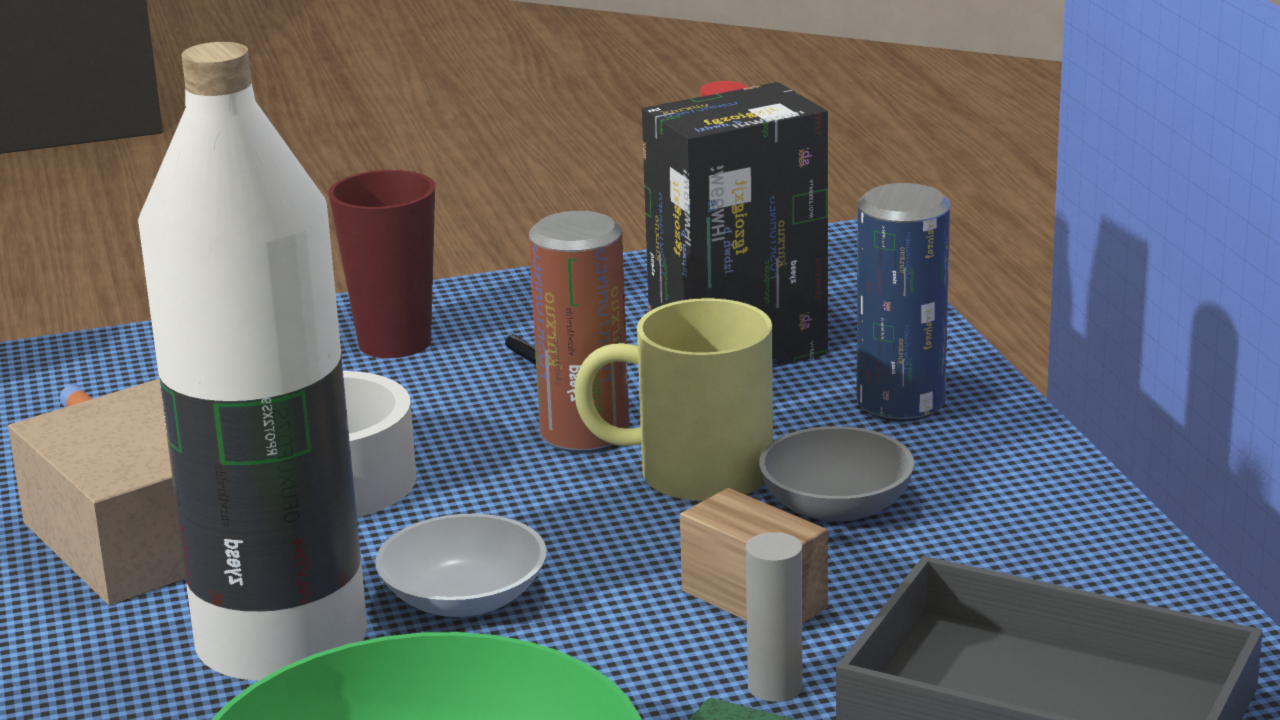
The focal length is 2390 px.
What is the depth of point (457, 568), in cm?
126.9
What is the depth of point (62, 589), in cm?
127.0
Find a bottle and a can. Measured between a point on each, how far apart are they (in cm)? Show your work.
Bottle: pixel (251, 381), depth ≈ 111.3 cm
Can: pixel (902, 301), depth ≈ 137.7 cm
Offset in the image plane ≈ 33.5 cm
Depth offset = 137.7 - 111.3 = 26.4 cm
Straight-line distance = √(offset in the image plane² + depth offset²) = √(33.5² + 26.4²) = 42.7 cm
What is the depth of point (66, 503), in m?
1.264
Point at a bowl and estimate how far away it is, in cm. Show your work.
Position in the image: (461, 563)
Edge pixels: (376, 565), (541, 565)
Span in pixels = 541 - 376 = 165 px
Physical span ≈ 8.6 cm
Distance = focal length × physical span / span in pixels = 2390 × 8.6 / 165 = 124.6 cm
